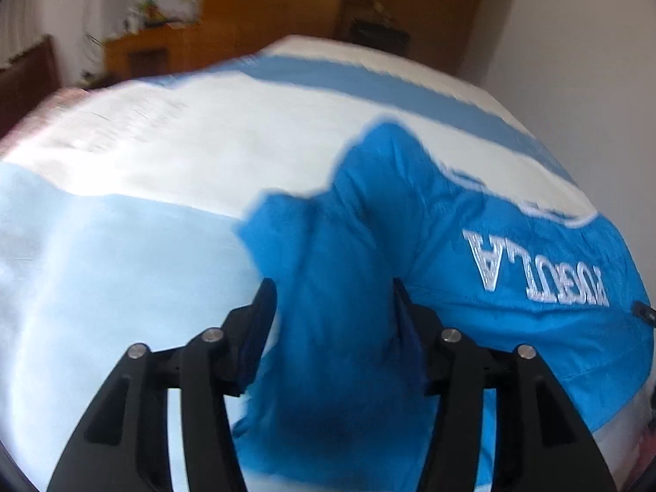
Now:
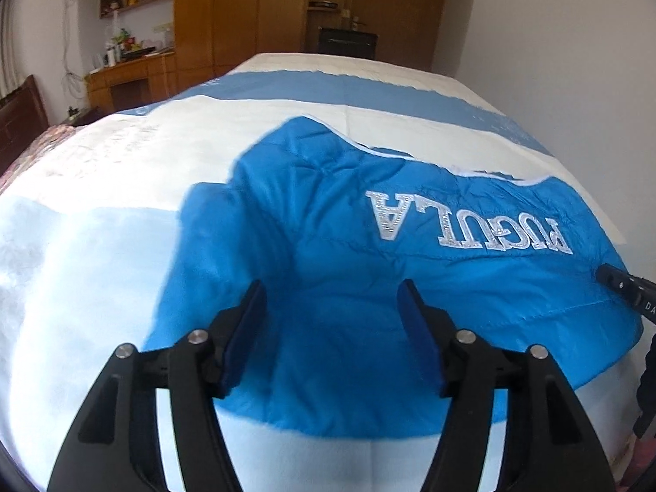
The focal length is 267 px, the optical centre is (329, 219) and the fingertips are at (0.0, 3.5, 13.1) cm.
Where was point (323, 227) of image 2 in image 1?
[431, 273]
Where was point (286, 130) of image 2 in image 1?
[390, 143]
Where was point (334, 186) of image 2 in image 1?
[439, 222]
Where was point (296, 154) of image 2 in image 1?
[404, 177]
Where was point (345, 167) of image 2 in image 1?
[441, 198]
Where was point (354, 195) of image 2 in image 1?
[453, 235]
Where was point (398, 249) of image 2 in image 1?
[498, 302]
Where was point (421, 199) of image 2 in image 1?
[510, 245]
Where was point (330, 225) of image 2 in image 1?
[440, 272]
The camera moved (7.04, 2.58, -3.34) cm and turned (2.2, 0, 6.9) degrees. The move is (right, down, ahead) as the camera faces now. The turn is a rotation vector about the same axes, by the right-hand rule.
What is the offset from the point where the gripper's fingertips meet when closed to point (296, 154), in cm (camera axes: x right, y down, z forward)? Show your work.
Match in image 1: (404, 177)
Lens distortion: small
Corrected for the turn = (404, 177) rotated by (-2.2, 0, -6.9) degrees = (399, 179)
Disparity in x = 399 - 296 = 103 px
Pixels from centre = 399 - 329 = 70 px
Depth = (focal length * move right - pixels from centre * move ahead) / disparity = (267 * 7.04 - 70 * (-3.34)) / 103 = (1879.68 - (-233.8)) / 103 = 2113.48 / 103 = 20.5 cm
Right of the camera = (x - centre x) * depth / focal length = (296 - 329) * 20.5 / 267 = -2.5 cm
Down from the camera = (y - centre y) * depth / focal length = (154 - 219) * 20.5 / 267 = -5.0 cm
Offset = (right, down, depth) - fingertips = (-2.5, -5.0, 20.5) - (0.0, 3.5, 13.1) = (-2.5, -8.5, 7.4) cm
Between the fingers? no
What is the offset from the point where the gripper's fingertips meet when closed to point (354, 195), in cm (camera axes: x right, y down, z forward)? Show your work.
Match in image 1: (453, 235)
Lens distortion: too large to triangulate
Estimated depth: about 20.2 cm
Right of the camera = (x - centre x) * depth / focal length = (354 - 329) * 20.2 / 267 = 1.9 cm
Down from the camera = (y - centre y) * depth / focal length = (195 - 219) * 20.2 / 267 = -1.8 cm
Offset = (right, down, depth) - fingertips = (1.9, -1.8, 20.2) - (0.0, 3.5, 13.1) = (1.9, -5.3, 7.1) cm
Between the fingers? no
